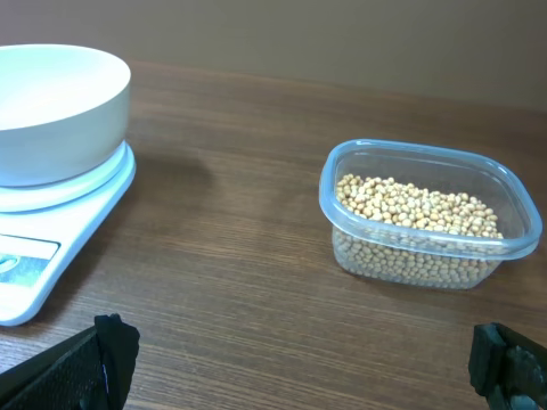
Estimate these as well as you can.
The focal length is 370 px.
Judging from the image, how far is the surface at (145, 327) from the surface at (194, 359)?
44 mm
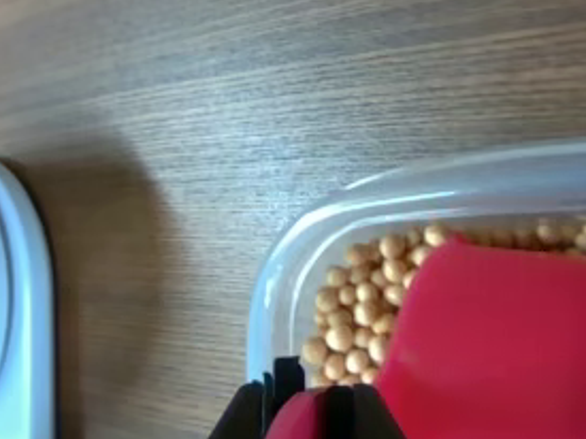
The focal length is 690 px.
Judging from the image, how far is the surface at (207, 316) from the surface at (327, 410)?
215 mm
